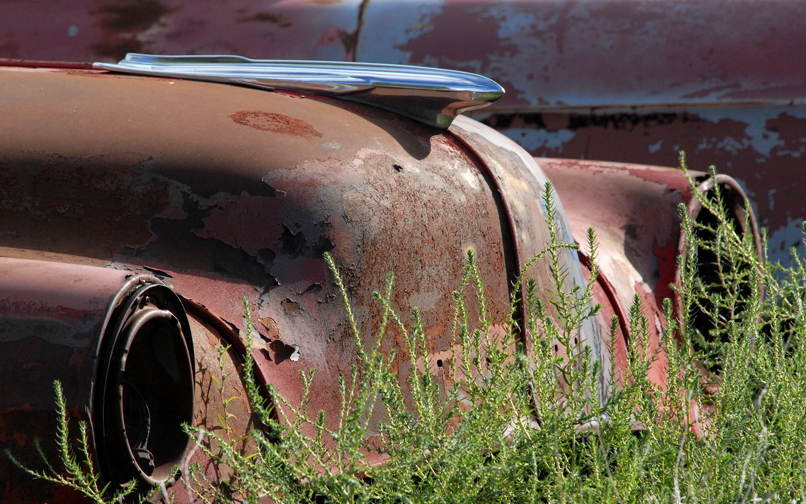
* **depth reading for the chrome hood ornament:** 103.5 cm
